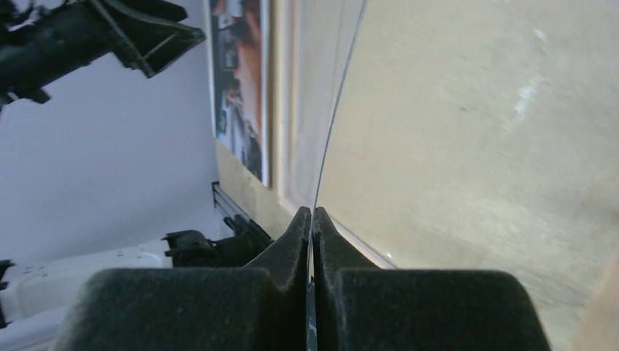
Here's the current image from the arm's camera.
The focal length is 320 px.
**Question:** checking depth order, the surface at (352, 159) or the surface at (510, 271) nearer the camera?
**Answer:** The surface at (510, 271)

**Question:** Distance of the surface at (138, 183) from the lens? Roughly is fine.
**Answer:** 723mm

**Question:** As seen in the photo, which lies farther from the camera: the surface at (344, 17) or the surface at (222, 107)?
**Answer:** The surface at (222, 107)

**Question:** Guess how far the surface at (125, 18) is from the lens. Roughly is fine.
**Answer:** 328mm

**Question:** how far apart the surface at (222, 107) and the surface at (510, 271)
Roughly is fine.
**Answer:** 572mm

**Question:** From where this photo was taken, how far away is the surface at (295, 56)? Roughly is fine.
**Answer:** 355mm

